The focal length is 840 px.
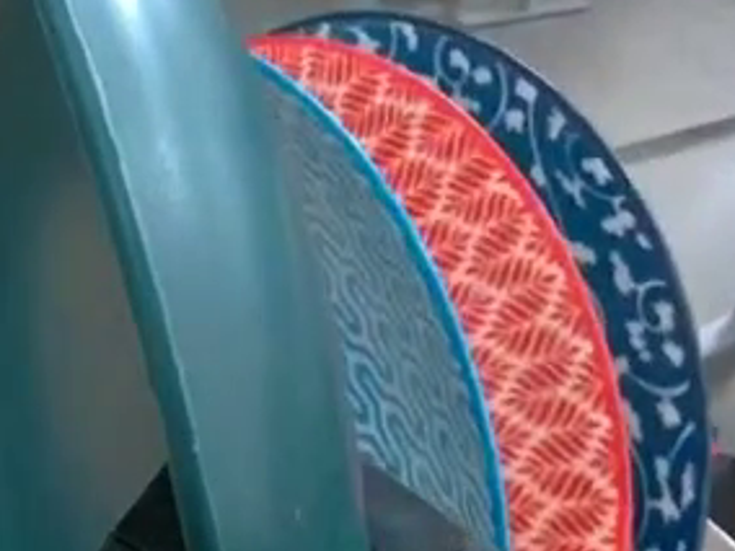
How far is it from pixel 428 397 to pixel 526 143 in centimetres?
7.0

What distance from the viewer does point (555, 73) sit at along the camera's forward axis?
278.3 cm

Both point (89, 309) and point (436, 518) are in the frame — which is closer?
point (436, 518)

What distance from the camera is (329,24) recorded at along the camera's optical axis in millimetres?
223

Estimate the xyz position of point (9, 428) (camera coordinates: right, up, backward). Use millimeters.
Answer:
(-78, -33, -172)

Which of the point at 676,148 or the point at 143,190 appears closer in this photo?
the point at 143,190

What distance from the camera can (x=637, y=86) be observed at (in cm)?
283.5

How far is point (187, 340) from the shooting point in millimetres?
62

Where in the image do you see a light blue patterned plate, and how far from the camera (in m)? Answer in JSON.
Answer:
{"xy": [389, 397], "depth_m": 0.161}

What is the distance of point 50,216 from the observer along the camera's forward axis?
0.492ft

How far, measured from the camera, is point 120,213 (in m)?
0.062

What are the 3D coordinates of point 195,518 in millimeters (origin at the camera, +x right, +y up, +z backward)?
(-13, -18, -60)

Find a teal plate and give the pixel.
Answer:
(94, 257)

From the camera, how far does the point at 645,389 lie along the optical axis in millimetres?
179

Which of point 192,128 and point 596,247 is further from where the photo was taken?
point 596,247

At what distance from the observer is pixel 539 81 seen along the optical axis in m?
0.193

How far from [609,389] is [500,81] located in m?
0.075

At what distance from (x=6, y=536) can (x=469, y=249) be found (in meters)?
0.118

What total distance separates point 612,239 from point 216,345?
0.135 m
